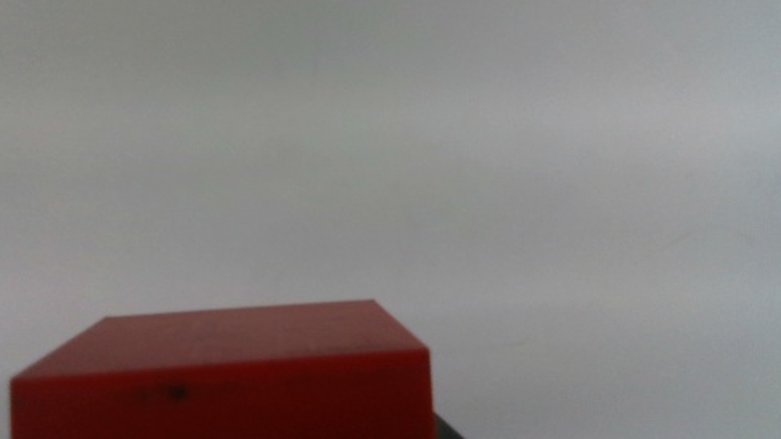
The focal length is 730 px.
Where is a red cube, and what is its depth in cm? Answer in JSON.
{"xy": [310, 372], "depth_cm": 11.9}
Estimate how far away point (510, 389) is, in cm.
19.2
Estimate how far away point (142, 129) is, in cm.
19.7
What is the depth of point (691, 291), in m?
0.191
